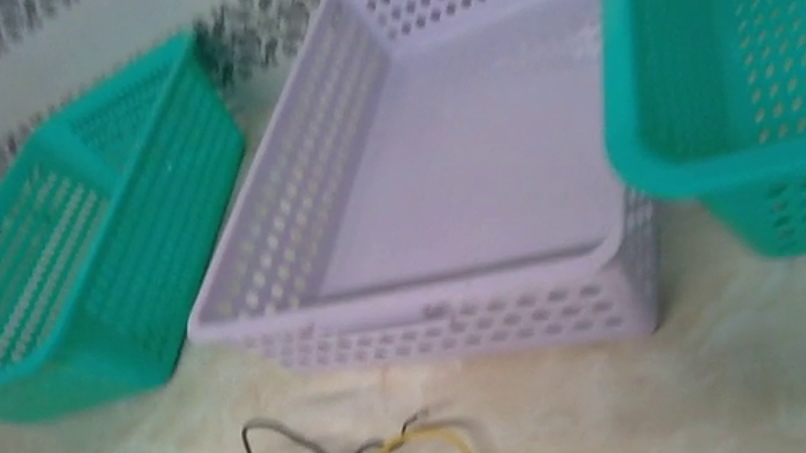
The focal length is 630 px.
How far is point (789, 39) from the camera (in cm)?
34.3
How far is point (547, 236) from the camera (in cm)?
36.3
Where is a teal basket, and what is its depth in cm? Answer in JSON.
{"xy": [64, 212], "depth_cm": 65.6}
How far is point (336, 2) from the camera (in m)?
0.504
